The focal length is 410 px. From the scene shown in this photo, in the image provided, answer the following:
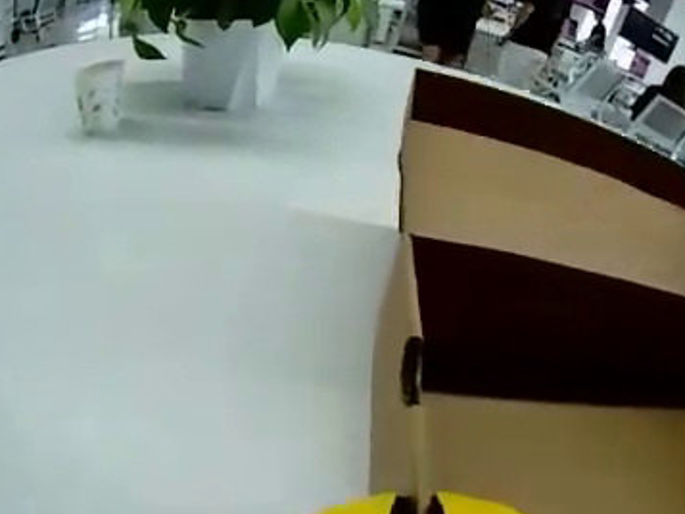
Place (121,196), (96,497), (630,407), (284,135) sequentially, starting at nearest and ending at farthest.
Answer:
(96,497)
(630,407)
(121,196)
(284,135)

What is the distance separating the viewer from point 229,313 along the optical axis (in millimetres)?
255

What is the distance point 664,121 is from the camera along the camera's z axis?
2153mm

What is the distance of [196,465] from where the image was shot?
17.7 centimetres

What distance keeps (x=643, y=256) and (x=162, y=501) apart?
332 mm

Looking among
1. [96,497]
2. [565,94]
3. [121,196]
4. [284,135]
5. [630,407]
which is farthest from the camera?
[565,94]

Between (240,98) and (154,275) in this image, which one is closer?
(154,275)

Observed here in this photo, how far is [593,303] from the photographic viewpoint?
191mm

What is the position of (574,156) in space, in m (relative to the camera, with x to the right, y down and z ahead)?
(0.187, -0.091, 0.291)

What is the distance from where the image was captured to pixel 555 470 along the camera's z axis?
170mm

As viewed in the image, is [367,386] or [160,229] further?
[160,229]

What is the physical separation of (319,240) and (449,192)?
0.12m

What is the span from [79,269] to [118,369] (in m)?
0.11

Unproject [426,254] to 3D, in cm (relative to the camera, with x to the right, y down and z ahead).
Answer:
(3.9, -0.2, 18.6)

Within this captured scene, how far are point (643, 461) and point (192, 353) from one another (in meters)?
0.28

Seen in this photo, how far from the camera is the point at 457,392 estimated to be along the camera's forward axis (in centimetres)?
20.3

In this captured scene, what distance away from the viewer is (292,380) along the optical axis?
224 millimetres

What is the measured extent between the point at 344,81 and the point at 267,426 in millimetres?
624

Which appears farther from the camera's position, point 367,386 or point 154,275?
point 154,275

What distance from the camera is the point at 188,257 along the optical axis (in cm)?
29.0

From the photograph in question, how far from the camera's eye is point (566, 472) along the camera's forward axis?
16.9 cm

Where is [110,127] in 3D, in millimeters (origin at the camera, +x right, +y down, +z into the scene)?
(-308, -176, 448)

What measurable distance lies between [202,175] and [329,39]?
2.85 m
